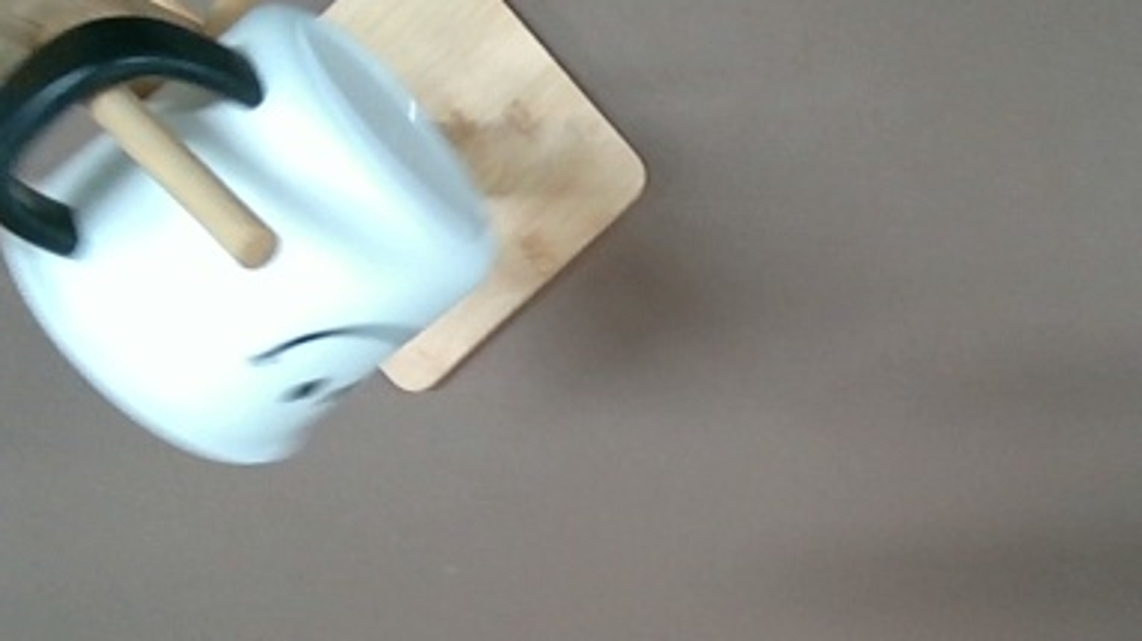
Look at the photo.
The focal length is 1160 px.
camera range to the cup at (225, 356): 28.2 cm
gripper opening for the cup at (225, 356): 11.1 cm
